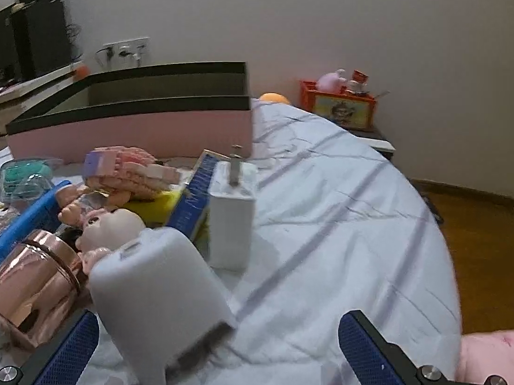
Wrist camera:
Quick check: width of the white charger?
A: 0.023 meters
B: 0.046 meters
A
how far away is the white charger from the camera in this shot
A: 0.275 meters
B: 0.146 meters
B
Give an estimate of the overall length of the white charger.
A: 0.063 meters
B: 0.136 meters
A
Between the rose-gold cup at column 36, row 290 and the blue tube at column 22, row 229, what's the distance?
A: 0.054 meters
B: 0.107 meters
A
checking depth order, the doll or the rose-gold cup nearer the camera?
A: the doll
B: the rose-gold cup
B
Roughly how far is the white charger at column 232, row 215 from the doll at column 110, row 224 in the actual scene?
A: 0.336 meters
B: 0.112 meters
C: 0.194 meters
D: 0.065 meters
D
